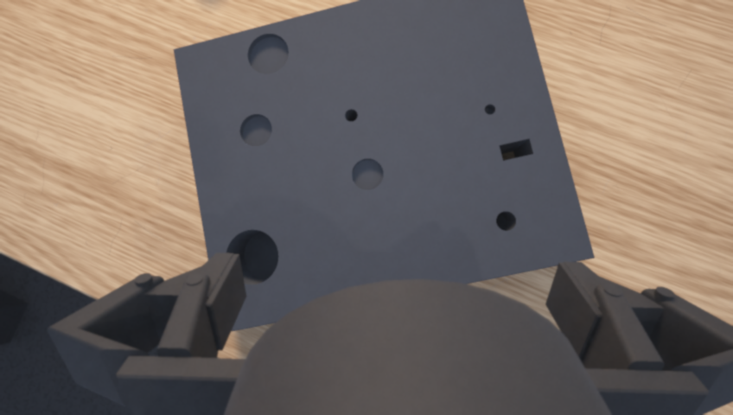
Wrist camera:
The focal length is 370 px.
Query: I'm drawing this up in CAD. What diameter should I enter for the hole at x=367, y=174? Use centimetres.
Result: 1.8
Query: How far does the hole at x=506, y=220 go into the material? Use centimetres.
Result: 2.0
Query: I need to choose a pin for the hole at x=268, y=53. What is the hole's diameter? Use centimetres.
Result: 2.6
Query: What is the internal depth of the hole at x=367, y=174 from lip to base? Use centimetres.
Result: 0.4
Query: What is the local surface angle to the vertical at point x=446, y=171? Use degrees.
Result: 90
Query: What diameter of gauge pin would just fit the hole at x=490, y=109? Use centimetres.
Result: 0.6
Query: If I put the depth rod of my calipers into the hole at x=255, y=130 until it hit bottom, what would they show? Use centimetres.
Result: 0.4
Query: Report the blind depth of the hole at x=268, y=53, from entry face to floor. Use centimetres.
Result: 0.4
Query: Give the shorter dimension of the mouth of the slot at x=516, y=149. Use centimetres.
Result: 0.9
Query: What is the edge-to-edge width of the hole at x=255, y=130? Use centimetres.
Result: 2.0
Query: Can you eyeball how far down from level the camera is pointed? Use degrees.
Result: 83
